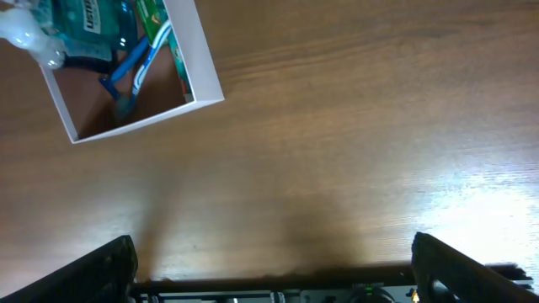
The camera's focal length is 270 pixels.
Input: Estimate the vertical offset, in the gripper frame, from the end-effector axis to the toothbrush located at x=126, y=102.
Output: Down by 3.8cm.
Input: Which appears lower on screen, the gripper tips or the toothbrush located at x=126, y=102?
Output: The gripper tips.
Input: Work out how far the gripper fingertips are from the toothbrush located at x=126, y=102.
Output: About 41.7cm.
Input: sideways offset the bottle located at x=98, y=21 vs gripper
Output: Left by 21.0cm.
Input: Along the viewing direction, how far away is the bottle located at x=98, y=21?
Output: About 33.3cm.
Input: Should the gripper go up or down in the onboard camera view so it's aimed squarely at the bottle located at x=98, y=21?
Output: Up.
